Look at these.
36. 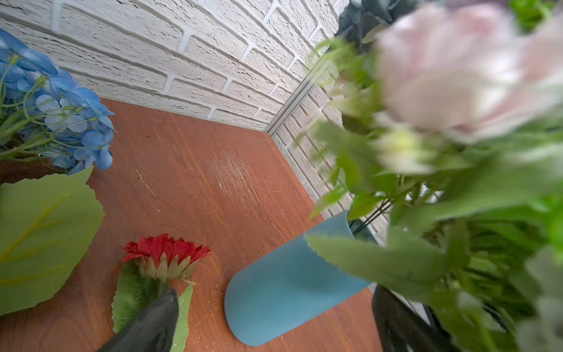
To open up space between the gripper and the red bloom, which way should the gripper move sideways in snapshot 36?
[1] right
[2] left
1
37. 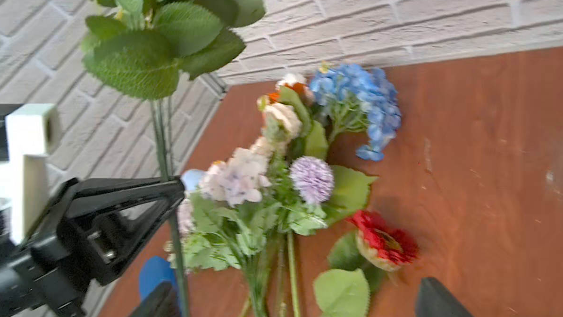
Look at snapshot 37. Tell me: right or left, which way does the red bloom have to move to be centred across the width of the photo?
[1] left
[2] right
1
